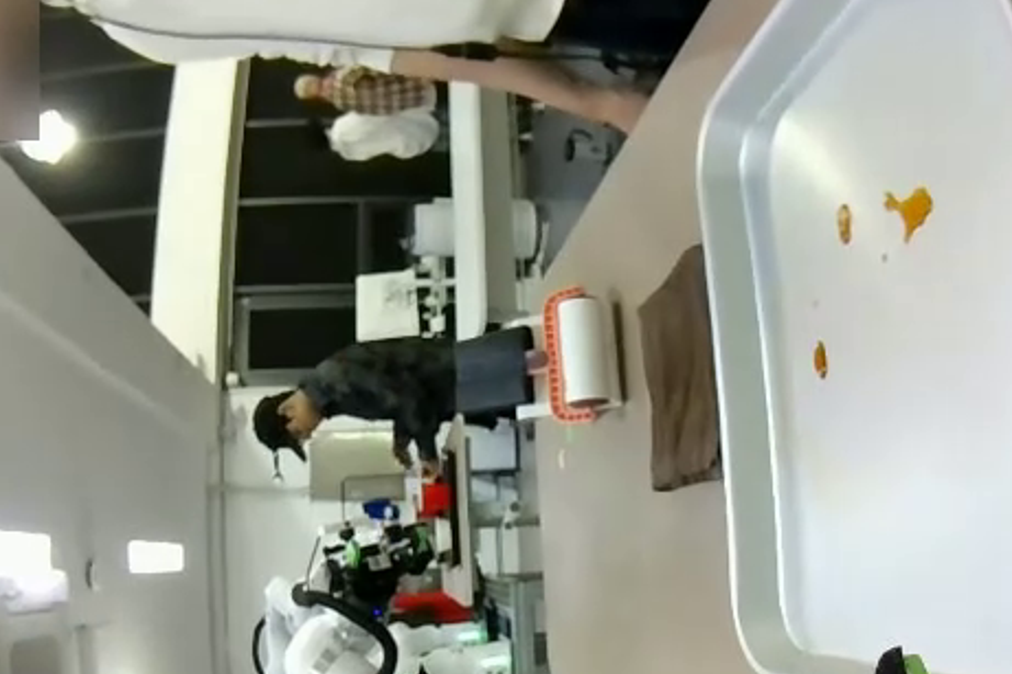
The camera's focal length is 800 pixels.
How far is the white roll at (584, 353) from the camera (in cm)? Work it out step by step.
Real span ≈ 10.7 cm
Endpoints: (583, 297), (586, 407)
Span in the image = √((586 - 583)² + (407 - 297)²) = 110 px
Distance = focal length × real span / span in the image = 800 × 10.7 / 110 = 77.8 cm
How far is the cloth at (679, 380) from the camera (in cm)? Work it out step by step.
Real span ≈ 16.2 cm
Endpoints: (671, 272), (687, 483)
Span in the image = √((687 - 671)² + (483 - 272)²) = 212 px
Distance = focal length × real span / span in the image = 800 × 16.2 / 212 = 61.1 cm
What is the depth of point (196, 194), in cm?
534.7
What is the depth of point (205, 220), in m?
5.362
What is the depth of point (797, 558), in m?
0.434
